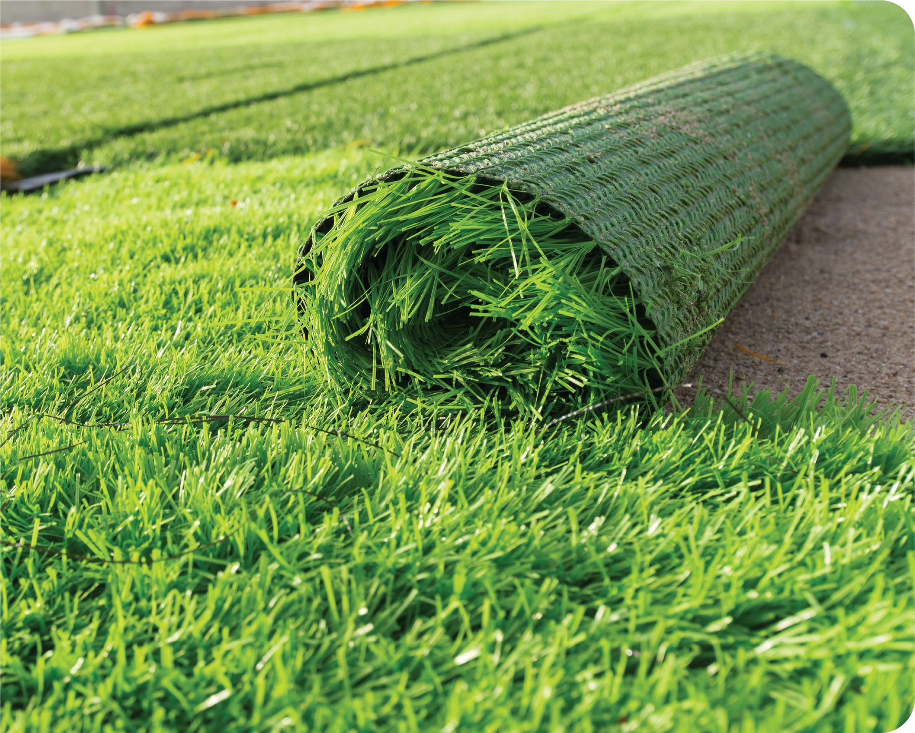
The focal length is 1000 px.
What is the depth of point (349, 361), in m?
1.17
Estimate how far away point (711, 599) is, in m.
0.86
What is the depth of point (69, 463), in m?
1.03
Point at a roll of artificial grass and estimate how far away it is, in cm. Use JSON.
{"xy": [574, 241], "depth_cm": 108.9}
